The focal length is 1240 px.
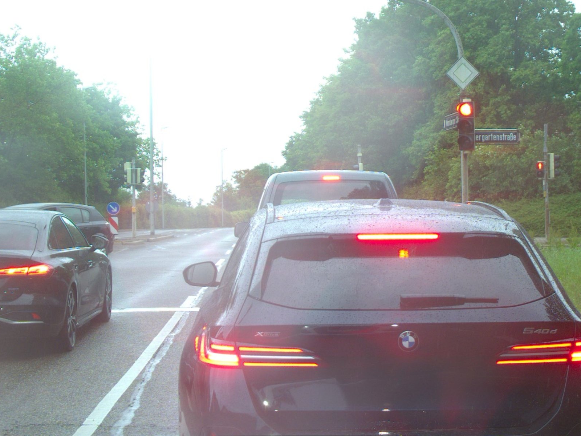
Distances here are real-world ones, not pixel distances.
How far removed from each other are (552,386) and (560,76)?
177 feet

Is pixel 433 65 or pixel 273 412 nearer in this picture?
pixel 273 412

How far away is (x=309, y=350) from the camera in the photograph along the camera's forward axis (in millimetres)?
4844

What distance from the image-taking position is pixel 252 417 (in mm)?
4860

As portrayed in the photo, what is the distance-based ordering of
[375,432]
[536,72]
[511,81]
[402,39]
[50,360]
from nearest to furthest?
[375,432], [50,360], [536,72], [511,81], [402,39]

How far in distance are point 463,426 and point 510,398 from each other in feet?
0.70

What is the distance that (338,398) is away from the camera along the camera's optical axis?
190 inches

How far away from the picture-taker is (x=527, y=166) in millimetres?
50541

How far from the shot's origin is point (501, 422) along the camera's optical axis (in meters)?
4.79

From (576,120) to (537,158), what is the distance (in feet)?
25.9

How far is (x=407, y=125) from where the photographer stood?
2566 inches

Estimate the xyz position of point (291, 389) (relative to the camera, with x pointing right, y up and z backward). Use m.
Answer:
(0.00, -0.66, -4.79)

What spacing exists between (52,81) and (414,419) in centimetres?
7756

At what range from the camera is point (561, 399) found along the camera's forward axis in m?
4.83

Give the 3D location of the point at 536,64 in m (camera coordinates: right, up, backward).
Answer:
(11.62, 7.21, -58.69)

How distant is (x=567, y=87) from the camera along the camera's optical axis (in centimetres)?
5920

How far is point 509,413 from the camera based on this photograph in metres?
4.76

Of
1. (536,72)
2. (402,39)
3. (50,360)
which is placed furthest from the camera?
(402,39)

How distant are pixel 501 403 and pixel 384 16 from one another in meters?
66.1

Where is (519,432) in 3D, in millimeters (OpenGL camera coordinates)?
(881, -819, -4775)

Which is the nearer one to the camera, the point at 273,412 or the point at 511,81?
the point at 273,412

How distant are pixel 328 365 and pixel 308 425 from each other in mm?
245

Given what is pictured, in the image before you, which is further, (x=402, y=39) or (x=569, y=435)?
(x=402, y=39)
